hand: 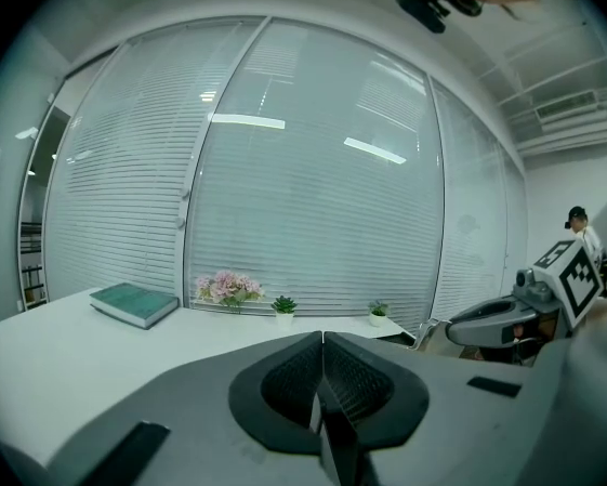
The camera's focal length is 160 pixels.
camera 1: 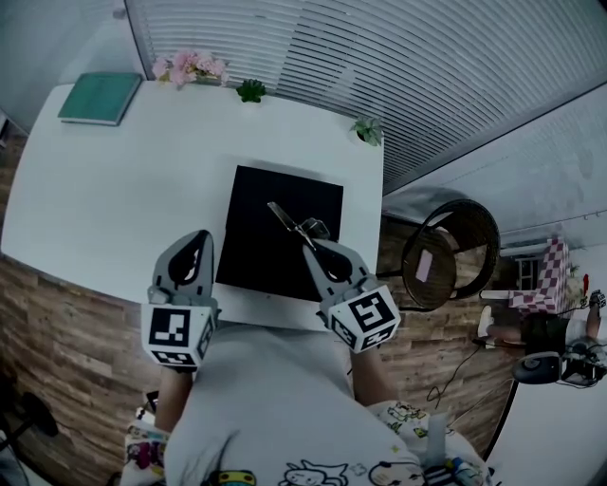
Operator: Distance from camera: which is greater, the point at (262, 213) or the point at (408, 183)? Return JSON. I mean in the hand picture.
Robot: {"value": "point at (408, 183)"}
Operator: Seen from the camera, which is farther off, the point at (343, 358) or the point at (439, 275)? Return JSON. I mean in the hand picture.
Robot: {"value": "point at (439, 275)"}
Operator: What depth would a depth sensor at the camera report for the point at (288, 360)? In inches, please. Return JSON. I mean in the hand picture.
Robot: {"value_in": 2.6}
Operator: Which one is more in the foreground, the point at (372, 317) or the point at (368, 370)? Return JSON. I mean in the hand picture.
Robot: {"value": "point at (368, 370)"}
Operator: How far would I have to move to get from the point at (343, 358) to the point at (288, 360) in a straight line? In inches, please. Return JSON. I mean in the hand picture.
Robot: {"value_in": 1.3}
